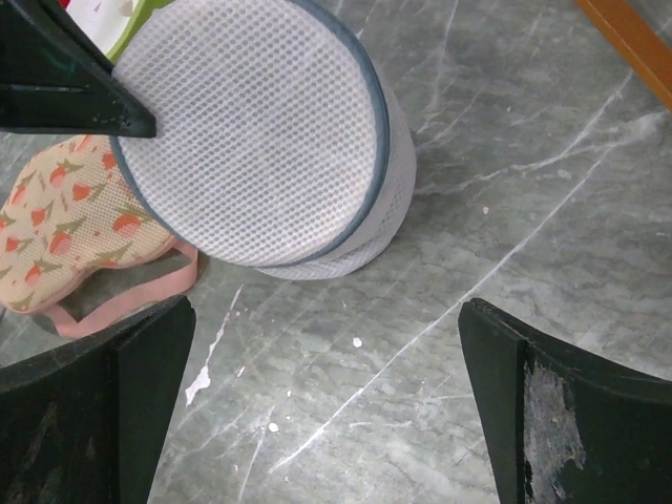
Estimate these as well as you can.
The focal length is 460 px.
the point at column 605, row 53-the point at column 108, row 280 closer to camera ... the point at column 605, row 53
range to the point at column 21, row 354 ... 0.503 m
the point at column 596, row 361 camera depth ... 0.089 m
